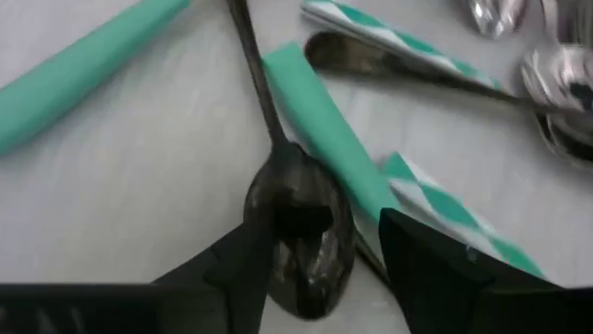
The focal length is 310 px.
the spot at 113,226 camera range:
128mm
the spot at 56,28 depth (from camera):
139mm
sensor-to-spot at 538,235 distance:
143mm
distance from the spot at 285,229 to the spot at 113,226:
74mm
the spot at 285,229 or the spot at 148,172 farther away:
the spot at 148,172
the spot at 215,239 camera distance:
131mm
